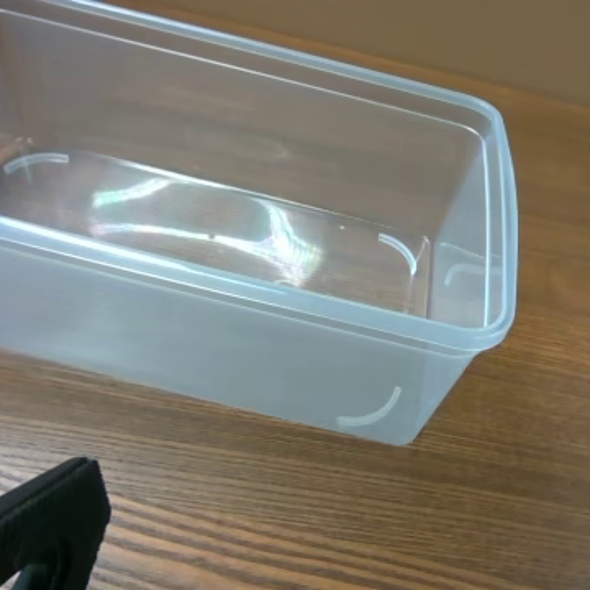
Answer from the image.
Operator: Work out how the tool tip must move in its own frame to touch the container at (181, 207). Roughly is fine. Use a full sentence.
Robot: The hand-frame displacement from the fingertips to the container at (181, 207) is 11 cm left, 3 cm down and 26 cm forward.
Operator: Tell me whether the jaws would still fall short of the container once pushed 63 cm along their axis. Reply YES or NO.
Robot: NO
